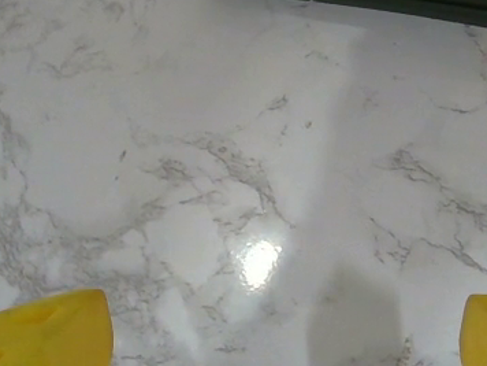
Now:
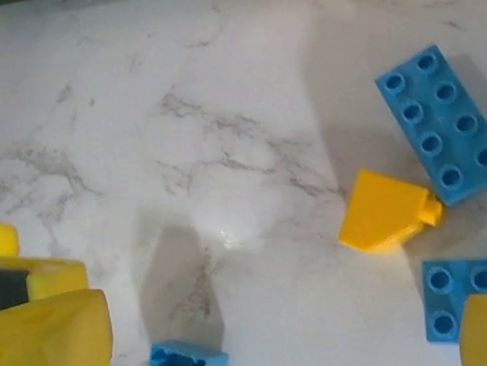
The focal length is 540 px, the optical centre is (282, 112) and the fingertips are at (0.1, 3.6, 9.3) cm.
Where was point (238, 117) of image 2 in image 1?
[485, 208]
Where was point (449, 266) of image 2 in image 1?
out of view
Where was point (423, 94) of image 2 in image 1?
out of view
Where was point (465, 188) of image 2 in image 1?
out of view
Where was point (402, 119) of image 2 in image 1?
out of view
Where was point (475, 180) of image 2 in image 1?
out of view
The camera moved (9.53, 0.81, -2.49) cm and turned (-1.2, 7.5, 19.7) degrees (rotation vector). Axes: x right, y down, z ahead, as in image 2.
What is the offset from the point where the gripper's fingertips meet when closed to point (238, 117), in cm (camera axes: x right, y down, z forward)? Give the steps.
Match in image 1: (485, 208)
Lens distortion: small
Corrected for the turn = (485, 208) rotated by (1.2, -7.5, -19.7) degrees = (426, 134)
Parallax in x = 426 - 238 = 188 px
Pixels from centre = 426 - 282 = 144 px
Depth = (focal length * move right - pixels from centre * move ahead) / parallax = (540 * 9.53 - 144 * (-2.49)) / 188 = (5146.2 - (-358.56)) / 188 = 5504.76 / 188 = 29.3 cm
Right of the camera = (x - centre x) * depth / focal length = (238 - 282) * 29.3 / 540 = -2.4 cm
Down from the camera = (y - centre y) * depth / focal length = (117 - 112) * 29.3 / 540 = 0.3 cm
From the fingertips = (right, down, depth) - fingertips = (-2.4, 0.3, 29.3) - (0.1, 3.6, 9.3) = (-2.5, -3.3, 20.0) cm
Between the fingers? no
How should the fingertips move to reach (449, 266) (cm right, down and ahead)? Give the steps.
Match in image 1: out of view, so can't triangulate
Estimated depth ~ 20.9 cm
Right of the camera = (x - centre x) * depth / focal length = (449 - 282) * 20.9 / 540 = 6.5 cm
Down from the camera = (y - centre y) * depth / focal length = (266 - 112) * 20.9 / 540 = 6.0 cm
From the fingertips = (right, down, depth) - fingertips = (6.5, 6.0, 20.9) - (0.1, 3.6, 9.3) = (6.4, 2.4, 11.6) cm
Between the fingers? no
